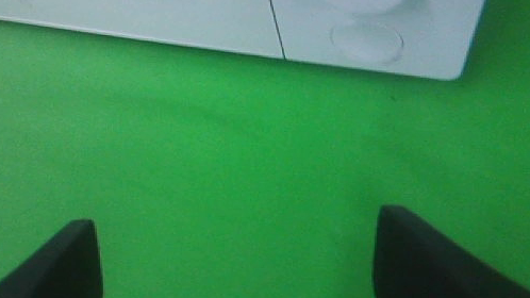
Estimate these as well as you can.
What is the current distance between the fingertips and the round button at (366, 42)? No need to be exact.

Around 17 cm, I'd say.

